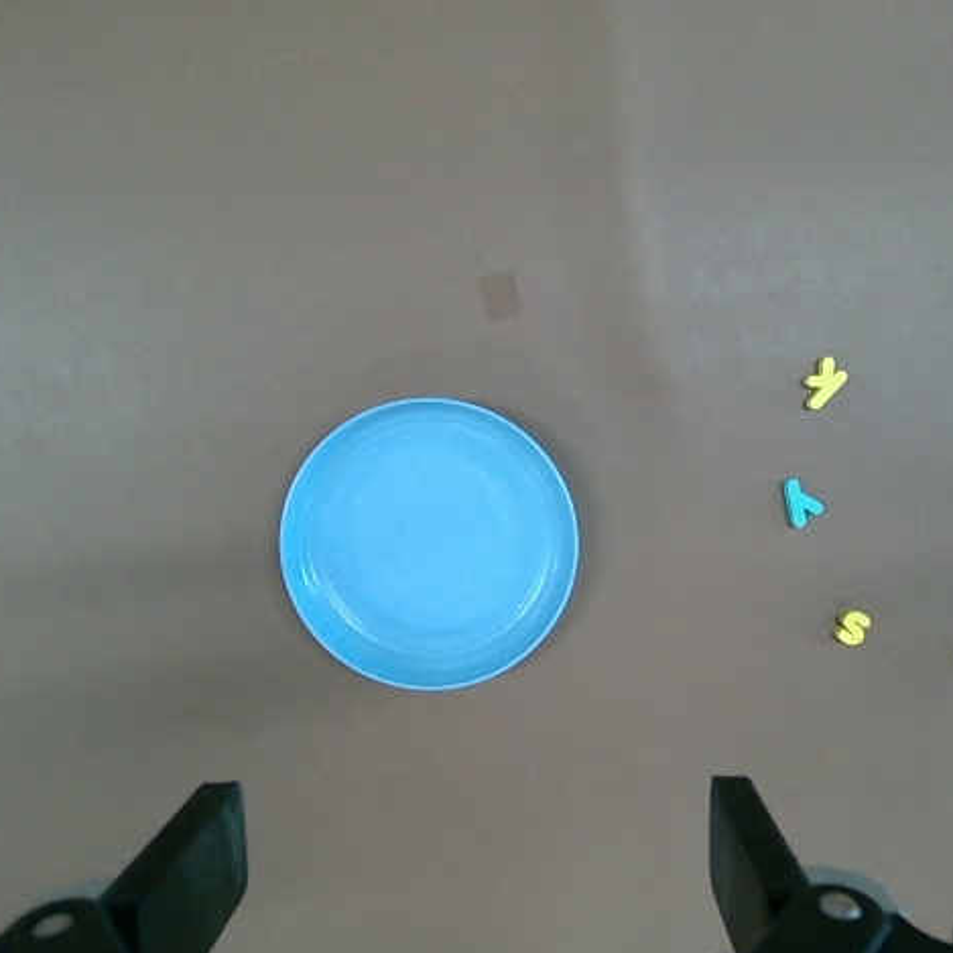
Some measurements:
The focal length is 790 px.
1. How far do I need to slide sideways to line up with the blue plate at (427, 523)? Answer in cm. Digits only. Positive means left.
6.1
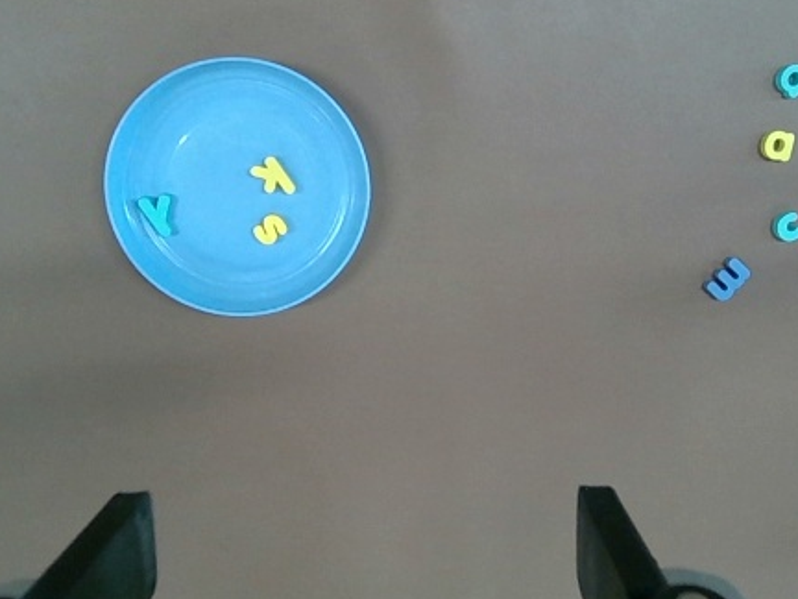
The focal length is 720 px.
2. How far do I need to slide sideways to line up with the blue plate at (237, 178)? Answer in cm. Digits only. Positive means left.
12.9
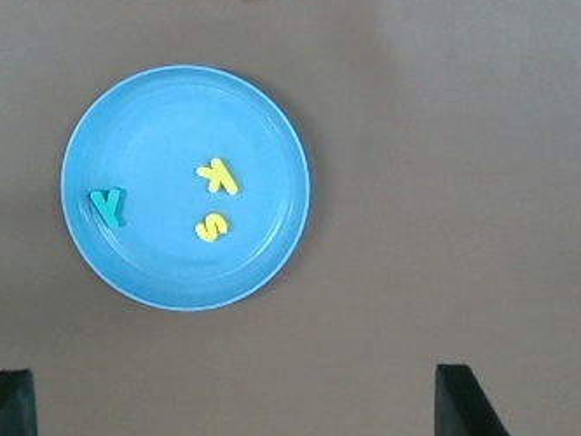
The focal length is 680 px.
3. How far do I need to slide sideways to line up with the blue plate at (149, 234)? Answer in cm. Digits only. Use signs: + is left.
10.0
